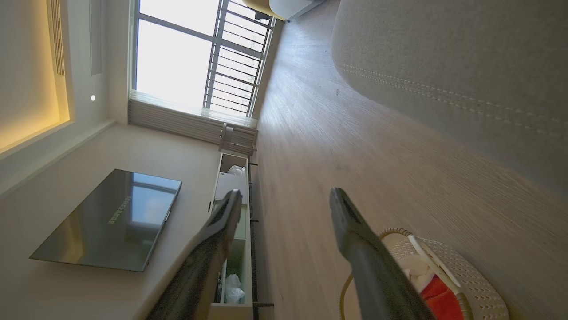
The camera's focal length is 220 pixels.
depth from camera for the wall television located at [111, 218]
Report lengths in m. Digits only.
1.82
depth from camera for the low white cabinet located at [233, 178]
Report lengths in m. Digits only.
2.41
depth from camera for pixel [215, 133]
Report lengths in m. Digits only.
3.54
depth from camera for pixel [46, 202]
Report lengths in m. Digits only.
1.87
